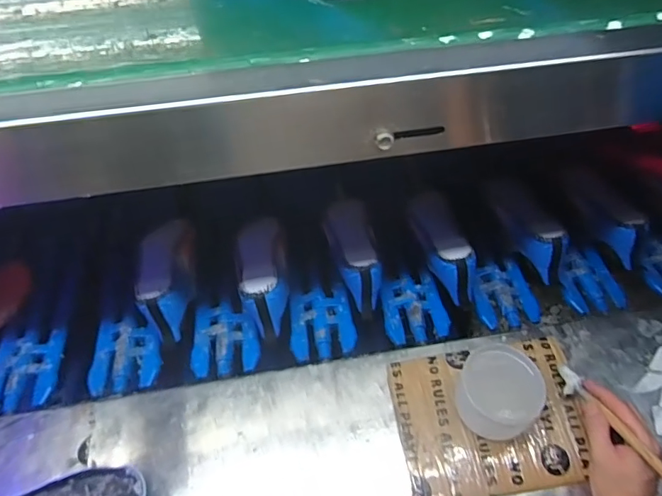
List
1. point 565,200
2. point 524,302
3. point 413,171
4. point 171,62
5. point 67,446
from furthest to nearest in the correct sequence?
1. point 413,171
2. point 565,200
3. point 524,302
4. point 67,446
5. point 171,62

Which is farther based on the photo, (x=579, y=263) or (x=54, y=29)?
(x=579, y=263)

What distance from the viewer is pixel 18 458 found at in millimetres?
609

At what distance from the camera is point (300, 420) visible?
597mm

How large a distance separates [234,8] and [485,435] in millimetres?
528

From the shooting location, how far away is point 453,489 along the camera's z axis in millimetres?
526

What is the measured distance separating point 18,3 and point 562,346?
0.733m

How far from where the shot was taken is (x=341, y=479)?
1.821ft

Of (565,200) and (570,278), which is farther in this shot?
(565,200)

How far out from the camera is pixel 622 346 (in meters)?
0.634

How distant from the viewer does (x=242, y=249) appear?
2.400 feet

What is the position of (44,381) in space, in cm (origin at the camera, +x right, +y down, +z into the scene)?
(-40.0, 18.8, 70.2)

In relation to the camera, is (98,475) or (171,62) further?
(98,475)

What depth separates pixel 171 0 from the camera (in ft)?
1.530

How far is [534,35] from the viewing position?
394mm

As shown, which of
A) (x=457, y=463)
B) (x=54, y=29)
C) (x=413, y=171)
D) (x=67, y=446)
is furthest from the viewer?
(x=413, y=171)

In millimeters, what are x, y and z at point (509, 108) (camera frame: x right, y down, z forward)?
(326, -253, 840)

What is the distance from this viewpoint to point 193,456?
0.585 m

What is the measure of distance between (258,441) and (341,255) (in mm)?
279

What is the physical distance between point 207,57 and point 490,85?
0.590 metres

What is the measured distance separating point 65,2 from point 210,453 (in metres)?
0.505

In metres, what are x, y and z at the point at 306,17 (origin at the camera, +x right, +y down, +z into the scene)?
(-0.021, -0.211, 0.438)

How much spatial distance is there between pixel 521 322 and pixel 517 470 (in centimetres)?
23.6
